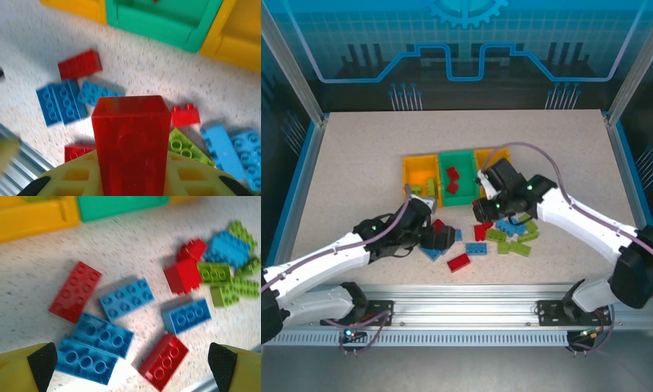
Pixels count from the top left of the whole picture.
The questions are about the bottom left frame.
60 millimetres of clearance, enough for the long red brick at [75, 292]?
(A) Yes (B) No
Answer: A
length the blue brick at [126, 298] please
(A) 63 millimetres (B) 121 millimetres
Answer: A
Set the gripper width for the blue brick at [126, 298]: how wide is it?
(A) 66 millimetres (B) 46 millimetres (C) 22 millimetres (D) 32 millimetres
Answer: D
